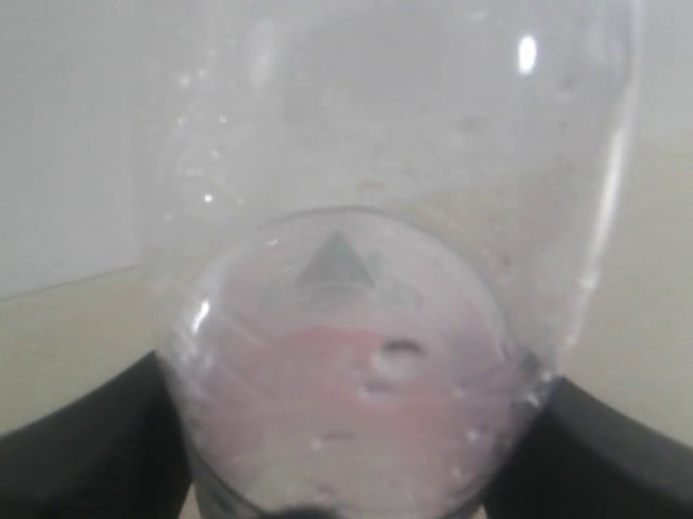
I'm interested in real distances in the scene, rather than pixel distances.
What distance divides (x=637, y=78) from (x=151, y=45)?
47.2cm

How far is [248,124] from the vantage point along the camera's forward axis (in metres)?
0.415

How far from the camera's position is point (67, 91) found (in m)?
0.356

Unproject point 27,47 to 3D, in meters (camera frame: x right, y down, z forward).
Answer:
(-0.197, -0.117, 0.334)

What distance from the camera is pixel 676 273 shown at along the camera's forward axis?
1.431ft

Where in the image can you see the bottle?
[357, 325]

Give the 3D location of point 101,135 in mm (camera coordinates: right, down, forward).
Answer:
(-171, -70, 379)

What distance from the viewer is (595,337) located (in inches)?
14.50

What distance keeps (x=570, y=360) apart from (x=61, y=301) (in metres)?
0.362

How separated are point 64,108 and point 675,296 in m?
0.459

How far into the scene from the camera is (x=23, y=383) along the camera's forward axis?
0.324 metres

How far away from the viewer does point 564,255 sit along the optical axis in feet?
1.477

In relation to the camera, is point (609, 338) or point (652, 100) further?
point (652, 100)

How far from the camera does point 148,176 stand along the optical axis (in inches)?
16.03

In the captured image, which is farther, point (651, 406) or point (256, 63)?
point (256, 63)

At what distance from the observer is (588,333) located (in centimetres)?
37.2

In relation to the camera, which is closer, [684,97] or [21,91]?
[21,91]
